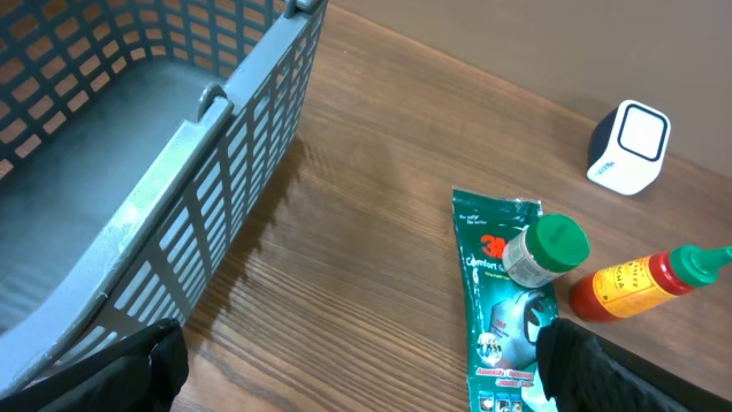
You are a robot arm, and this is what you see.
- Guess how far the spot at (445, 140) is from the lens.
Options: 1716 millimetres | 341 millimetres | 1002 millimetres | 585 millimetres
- 585 millimetres
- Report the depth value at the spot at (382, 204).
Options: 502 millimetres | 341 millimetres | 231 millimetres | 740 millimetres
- 502 millimetres
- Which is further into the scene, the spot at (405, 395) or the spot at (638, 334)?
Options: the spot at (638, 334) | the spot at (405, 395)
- the spot at (638, 334)
